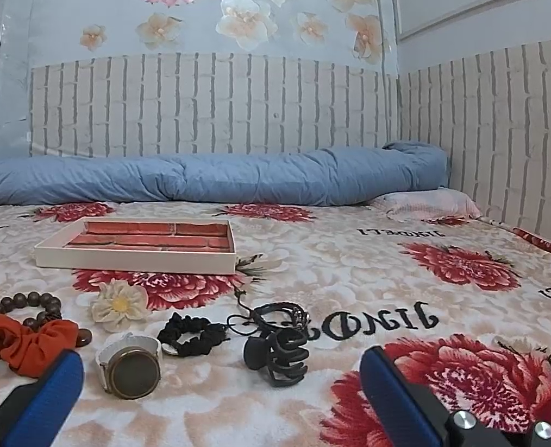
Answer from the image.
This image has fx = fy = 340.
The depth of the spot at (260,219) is 834 mm.
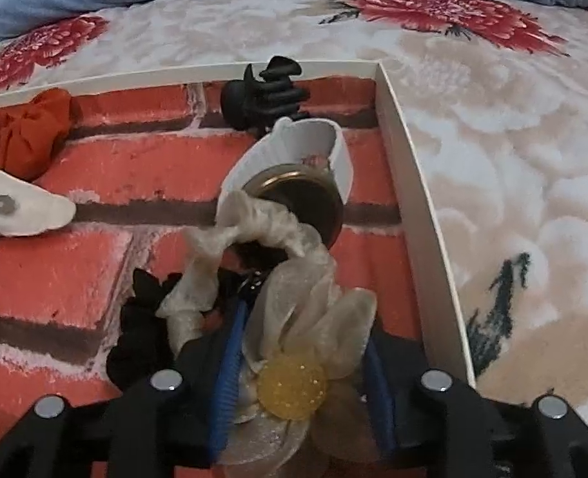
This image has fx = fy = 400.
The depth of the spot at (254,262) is 124 mm.
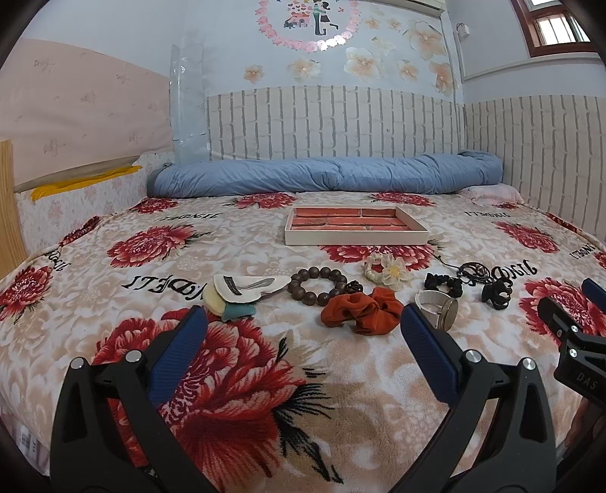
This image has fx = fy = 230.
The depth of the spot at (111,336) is 209 mm.
